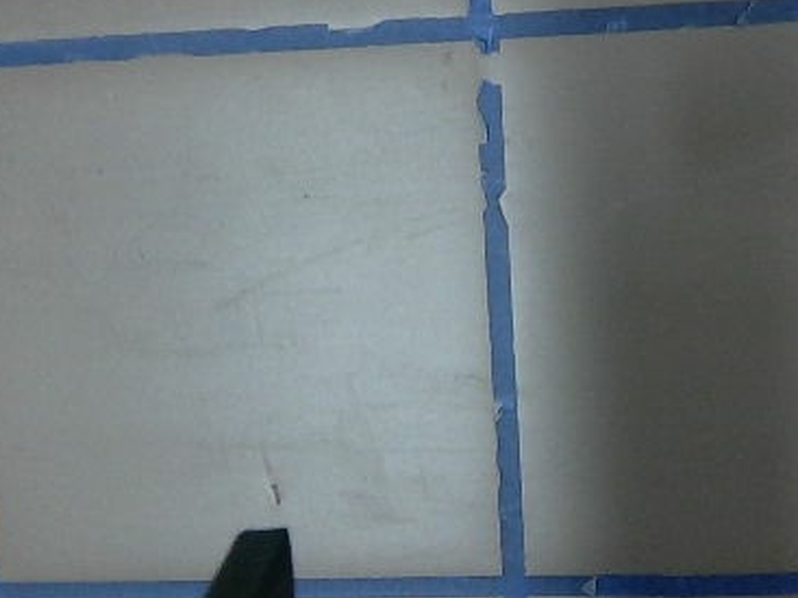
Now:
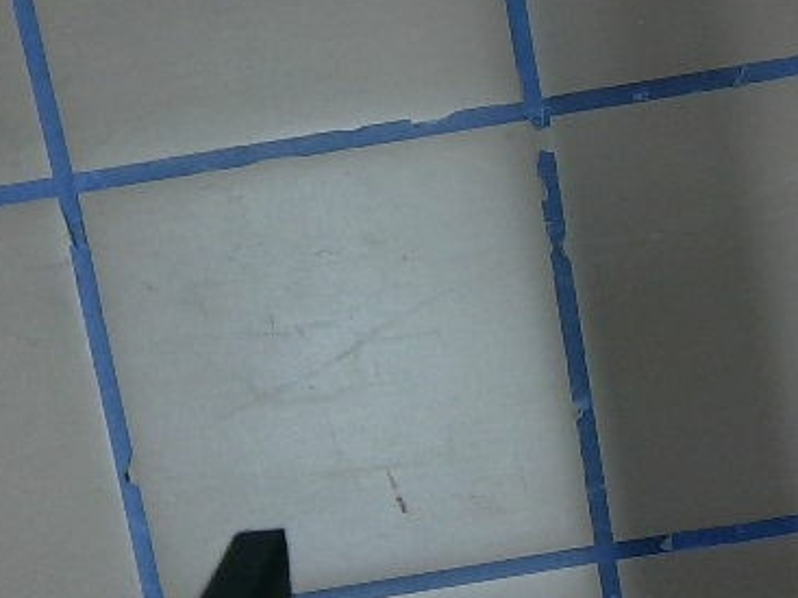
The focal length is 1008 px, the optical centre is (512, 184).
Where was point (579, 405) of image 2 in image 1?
[501, 402]
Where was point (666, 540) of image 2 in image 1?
[590, 582]
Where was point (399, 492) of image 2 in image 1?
[273, 479]
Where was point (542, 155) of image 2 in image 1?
[485, 86]
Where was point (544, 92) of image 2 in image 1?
[496, 8]
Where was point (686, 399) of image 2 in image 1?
[634, 412]
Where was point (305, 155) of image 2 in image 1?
[197, 55]
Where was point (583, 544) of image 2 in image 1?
[489, 572]
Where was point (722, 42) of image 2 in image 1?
out of view
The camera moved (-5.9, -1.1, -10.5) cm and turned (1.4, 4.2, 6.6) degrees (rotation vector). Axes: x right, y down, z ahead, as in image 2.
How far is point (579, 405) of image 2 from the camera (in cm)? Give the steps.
In image 1: (501, 402)
Lens distortion: small
Corrected for the turn = (501, 402) rotated by (-1.4, -4.2, -6.6) degrees = (454, 433)
Shift in x = 454 - 579 = -125 px
Pixels from centre = 454 - 512 = -58 px
Depth = (focal length * move right - pixels from centre * move ahead) / shift = (1008 * (-5.9) - (-58) * (-10.5)) / (-125) = (-5947.2 - 609) / (-125) = -6556.2 / (-125) = 52.4 cm
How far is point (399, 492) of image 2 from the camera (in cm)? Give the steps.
In image 1: (273, 479)
Lens distortion: small
Corrected for the turn = (273, 479) rotated by (-1.4, -4.2, -6.6) degrees = (230, 542)
Shift in x = 230 - 399 = -169 px
Pixels from centre = 230 - 512 = -282 px
Depth = (focal length * move right - pixels from centre * move ahead) / shift = (1008 * (-5.9) - (-282) * (-10.5)) / (-169) = (-5947.2 - 2961) / (-169) = -8908.2 / (-169) = 52.7 cm
